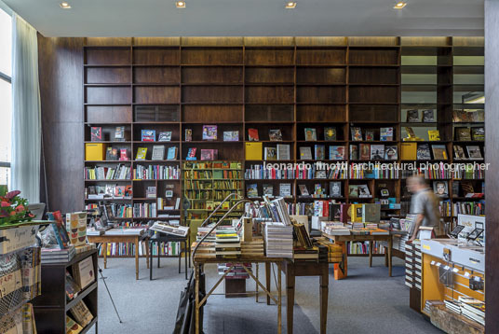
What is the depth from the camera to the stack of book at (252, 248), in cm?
293.4
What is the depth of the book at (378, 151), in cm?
674.2
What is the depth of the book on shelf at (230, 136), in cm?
680.1
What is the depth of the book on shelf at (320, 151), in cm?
678.9
